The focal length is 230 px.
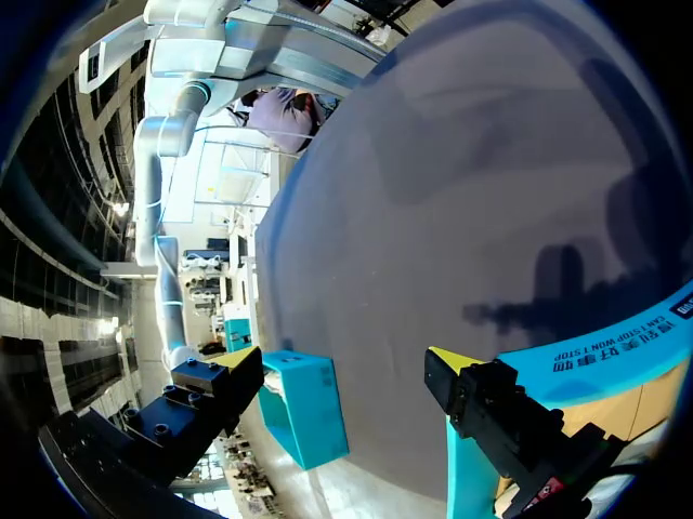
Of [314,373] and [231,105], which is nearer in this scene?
[314,373]

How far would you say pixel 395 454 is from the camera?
1.136 ft

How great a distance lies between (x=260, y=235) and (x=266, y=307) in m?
0.38

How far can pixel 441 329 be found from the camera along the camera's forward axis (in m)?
0.30

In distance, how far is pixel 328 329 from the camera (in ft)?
1.83

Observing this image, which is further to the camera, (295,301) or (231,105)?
(231,105)

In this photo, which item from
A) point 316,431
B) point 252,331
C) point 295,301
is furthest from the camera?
point 252,331

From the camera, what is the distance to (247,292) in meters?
1.58

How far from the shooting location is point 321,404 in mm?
485

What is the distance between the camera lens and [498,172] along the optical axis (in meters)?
0.23

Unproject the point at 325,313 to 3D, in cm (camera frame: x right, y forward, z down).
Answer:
(-4.9, 57.0, 12.3)

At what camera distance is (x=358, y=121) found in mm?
464

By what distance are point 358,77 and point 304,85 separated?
22.9cm

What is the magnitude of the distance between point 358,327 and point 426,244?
226mm

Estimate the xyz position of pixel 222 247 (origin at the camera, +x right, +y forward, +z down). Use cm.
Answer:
(-237.4, 399.6, -34.2)

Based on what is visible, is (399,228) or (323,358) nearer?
(399,228)

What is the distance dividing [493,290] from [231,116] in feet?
11.50

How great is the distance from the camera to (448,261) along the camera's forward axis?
30.0 centimetres

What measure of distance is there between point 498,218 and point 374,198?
24.4cm

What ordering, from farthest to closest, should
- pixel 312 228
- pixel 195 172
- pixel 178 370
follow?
1. pixel 195 172
2. pixel 312 228
3. pixel 178 370

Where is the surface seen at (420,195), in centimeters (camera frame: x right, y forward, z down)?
(12.0, 33.8, -11.0)

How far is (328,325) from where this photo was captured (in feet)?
1.82

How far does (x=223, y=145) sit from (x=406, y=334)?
3.57 m
